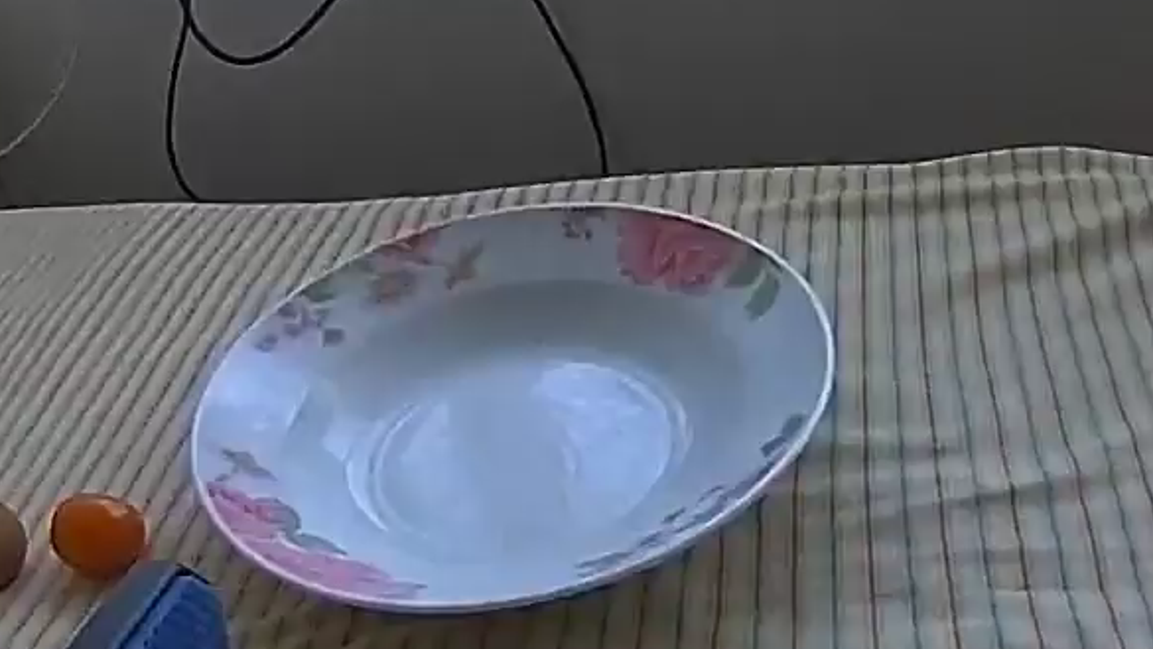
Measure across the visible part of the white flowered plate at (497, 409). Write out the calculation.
Physical size ≈ 17.6 cm
Opposite edges: (193, 471), (833, 343)
Apparent size = sqrt((833 - 193)^2 + (471 - 343)^2) = 653 px
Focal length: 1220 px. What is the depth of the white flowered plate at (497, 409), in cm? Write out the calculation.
Depth = focal length * physical size / apparent size = 1220 * 17.6 / 653 = 32.9 cm
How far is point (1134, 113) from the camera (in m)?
0.648
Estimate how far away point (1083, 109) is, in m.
0.649
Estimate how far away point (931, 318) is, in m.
0.383
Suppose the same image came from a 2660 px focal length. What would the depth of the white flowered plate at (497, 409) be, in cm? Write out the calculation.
Depth = focal length * physical size / apparent size = 2660 * 17.6 / 653 = 71.7 cm
